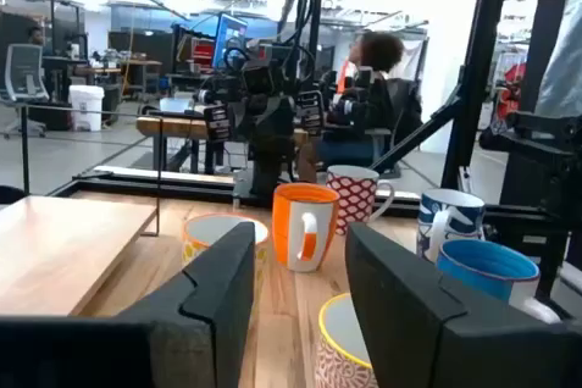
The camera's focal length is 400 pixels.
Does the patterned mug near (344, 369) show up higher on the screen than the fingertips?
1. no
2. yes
1. no
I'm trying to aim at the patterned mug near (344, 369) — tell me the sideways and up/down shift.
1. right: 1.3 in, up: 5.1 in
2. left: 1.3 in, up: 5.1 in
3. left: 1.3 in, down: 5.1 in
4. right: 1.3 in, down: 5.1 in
4. right: 1.3 in, down: 5.1 in
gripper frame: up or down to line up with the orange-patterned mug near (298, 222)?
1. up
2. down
2. down
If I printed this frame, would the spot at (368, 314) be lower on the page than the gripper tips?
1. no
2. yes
2. yes
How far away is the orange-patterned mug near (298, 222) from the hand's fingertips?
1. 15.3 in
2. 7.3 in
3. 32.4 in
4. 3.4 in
1. 15.3 in
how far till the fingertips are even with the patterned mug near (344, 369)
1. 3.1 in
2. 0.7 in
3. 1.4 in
1. 3.1 in
